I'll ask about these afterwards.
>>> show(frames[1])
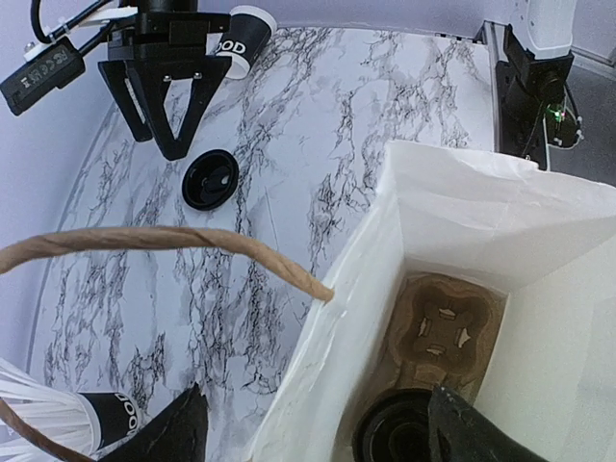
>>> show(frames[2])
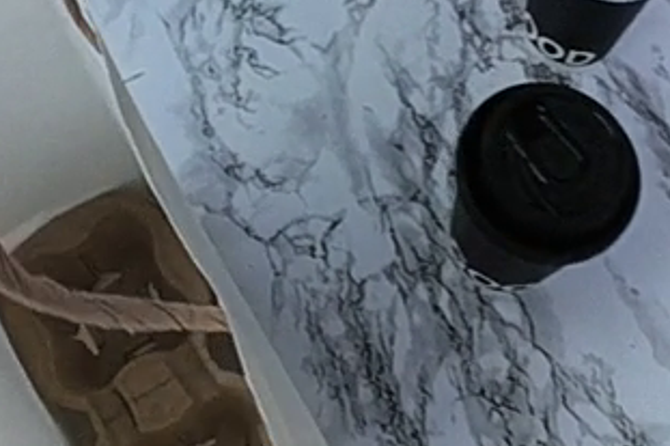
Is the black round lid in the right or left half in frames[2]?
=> right
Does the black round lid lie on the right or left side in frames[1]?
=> left
